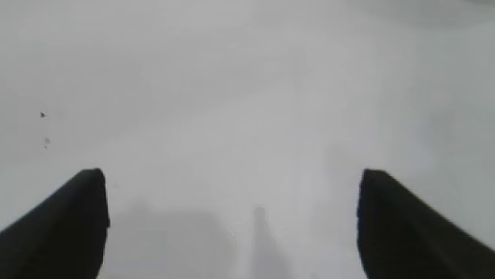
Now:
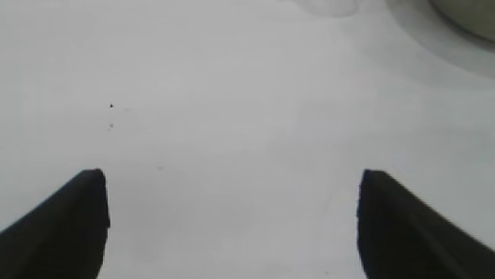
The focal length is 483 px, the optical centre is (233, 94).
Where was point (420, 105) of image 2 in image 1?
[412, 55]
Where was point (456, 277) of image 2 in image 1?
on the gripper
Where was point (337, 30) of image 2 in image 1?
out of view
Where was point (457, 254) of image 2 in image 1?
on the gripper
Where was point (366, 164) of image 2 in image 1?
[355, 142]
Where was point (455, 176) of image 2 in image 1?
[454, 142]
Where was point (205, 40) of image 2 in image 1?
[148, 5]
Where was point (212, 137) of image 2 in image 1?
[178, 136]
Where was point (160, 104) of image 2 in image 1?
[110, 103]
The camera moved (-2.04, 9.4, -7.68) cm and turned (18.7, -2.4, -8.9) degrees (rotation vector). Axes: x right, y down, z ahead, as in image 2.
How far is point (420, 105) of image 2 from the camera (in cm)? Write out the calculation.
Same point in image 1: (412, 55)
Lens distortion: small
Corrected for the turn = (412, 55) rotated by (-18.7, 2.4, 8.9) degrees = (434, 247)
Parallax in y = 247 − 105 = 142 px
Pixels from centre = 247 − 94 = 153 px
Depth = (focal length × move down − pixels from centre × move ahead) ÷ parallax = (483 × 9.4 − 153 × (-7.68)) ÷ 142 = (4540.2 − (-1175.04)) ÷ 142 = 5715.24 ÷ 142 = 40.2 cm
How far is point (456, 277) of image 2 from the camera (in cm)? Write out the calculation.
Same point in image 1: it moves with the camera, so can't triangulate
Estimated depth ≈ 7.5 cm
